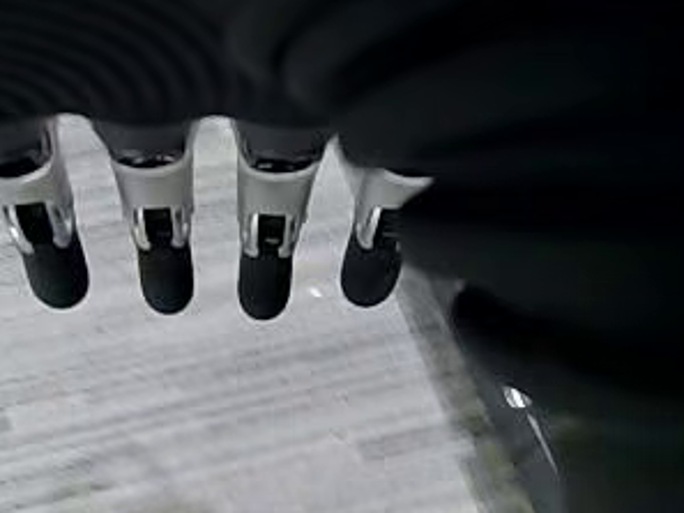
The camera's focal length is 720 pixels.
pixel (484,268) depth estimate: 0.063 m
lens-to-pixel (245,169) distance: 0.160 m
pixel (206,424) range from camera: 0.646 m
pixel (58,314) distance to camera: 0.696 m
pixel (104,56) depth from viewpoint: 0.073 m
estimated depth of pixel (44,325): 0.685 m
pixel (302,486) z distance from camera: 0.624 m
